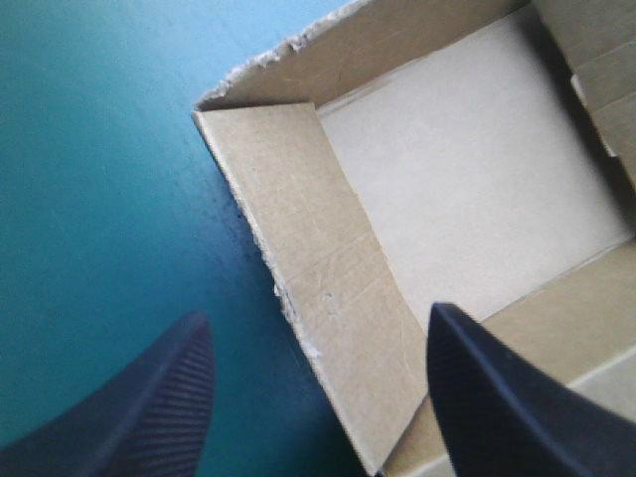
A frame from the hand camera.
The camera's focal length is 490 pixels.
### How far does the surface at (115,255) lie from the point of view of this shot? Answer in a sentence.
It's about 12.4 in away.

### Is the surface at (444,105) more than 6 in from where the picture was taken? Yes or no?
yes

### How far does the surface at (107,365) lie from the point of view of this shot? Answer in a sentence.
The camera is 12.2 in from the surface at (107,365).

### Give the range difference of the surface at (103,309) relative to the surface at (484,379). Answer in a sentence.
My estimate is 8.9 in.

